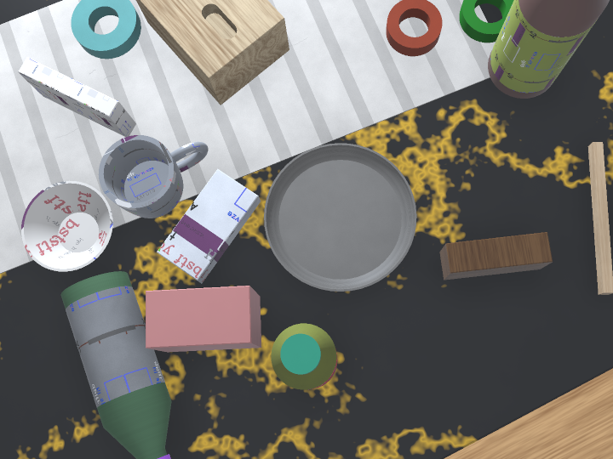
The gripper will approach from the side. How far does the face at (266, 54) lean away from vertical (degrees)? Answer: around 0°
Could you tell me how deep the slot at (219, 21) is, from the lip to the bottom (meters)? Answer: around 0.018 m
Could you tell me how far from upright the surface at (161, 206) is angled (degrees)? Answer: around 3°
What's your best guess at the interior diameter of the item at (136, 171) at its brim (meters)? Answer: around 0.061 m
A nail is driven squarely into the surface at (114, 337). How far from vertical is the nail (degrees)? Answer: around 18°
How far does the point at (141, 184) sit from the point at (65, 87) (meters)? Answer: around 0.116 m
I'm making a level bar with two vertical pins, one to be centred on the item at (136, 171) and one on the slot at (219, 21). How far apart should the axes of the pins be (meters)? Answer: around 0.163 m
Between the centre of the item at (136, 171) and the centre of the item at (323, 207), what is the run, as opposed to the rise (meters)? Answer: around 0.192 m
